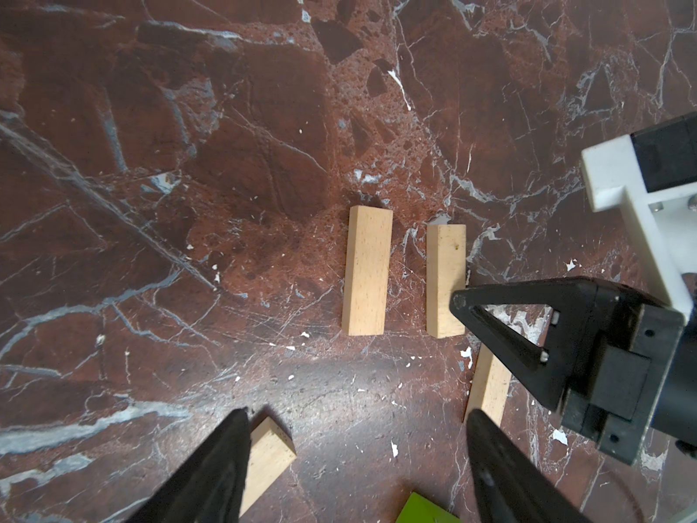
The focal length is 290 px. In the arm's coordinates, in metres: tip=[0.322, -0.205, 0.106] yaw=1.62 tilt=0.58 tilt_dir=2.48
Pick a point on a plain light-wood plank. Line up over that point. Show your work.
Plain light-wood plank: pixel (370, 220)
Going straight down, the gripper lands at: (296, 343)
Gap right in the image: about 0.043 m
Gap up in the image: about 0.071 m
Image right, in the arm's axes = (cos(yaw), sin(yaw)) = (cos(1.62), sin(1.62)) = (-0.049, 0.999)
Image up, in the arm's axes = (-sin(yaw), cos(yaw)) = (-0.999, -0.049)
Move = gap right * image right + gap up * image up = 0.043 * (-0.049, 0.999) + 0.071 * (-0.999, -0.049) = (-0.073, 0.039) m
Target = tip + move = (0.322, -0.205) + (-0.073, 0.039) = (0.249, -0.166) m
Length of the move = sqrt((-0.073)^2 + 0.039^2) = 0.083 m
Already lined up (within 0.02 m)? 0.083 >= 0.02, so no
